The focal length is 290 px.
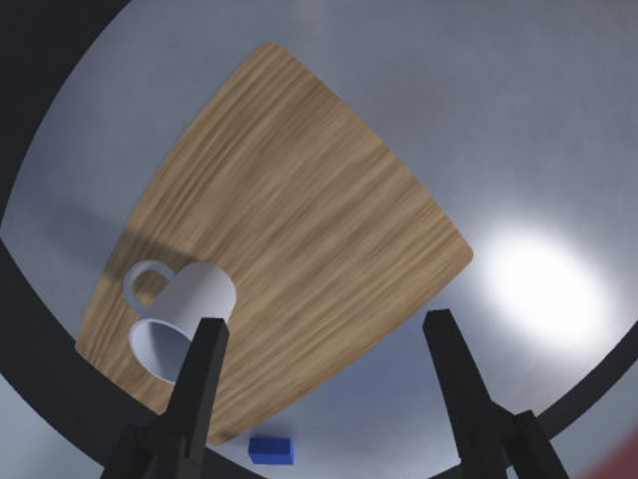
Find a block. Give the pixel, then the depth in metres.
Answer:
(271,451), 0.377 metres

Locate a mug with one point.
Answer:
(177,312)

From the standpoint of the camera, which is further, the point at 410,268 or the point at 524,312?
the point at 524,312

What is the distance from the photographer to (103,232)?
0.906 ft

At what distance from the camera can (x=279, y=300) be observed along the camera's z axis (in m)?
0.307

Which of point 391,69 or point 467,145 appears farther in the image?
point 467,145

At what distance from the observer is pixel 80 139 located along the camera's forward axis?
0.237 metres

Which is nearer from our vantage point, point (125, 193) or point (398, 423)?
point (125, 193)

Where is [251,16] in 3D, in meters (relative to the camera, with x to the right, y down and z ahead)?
(-0.065, -0.213, 0.209)

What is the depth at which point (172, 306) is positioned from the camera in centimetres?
20.6

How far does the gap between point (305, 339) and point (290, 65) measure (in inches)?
11.67

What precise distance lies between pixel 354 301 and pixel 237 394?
228mm

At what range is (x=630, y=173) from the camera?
25.9 cm

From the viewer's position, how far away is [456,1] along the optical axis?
201 mm

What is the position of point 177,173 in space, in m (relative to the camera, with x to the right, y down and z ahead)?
(-0.142, -0.066, 0.258)

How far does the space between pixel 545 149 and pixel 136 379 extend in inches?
26.28

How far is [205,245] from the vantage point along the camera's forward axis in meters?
0.284

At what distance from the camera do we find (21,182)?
246 mm

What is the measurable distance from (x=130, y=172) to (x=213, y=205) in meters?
0.106
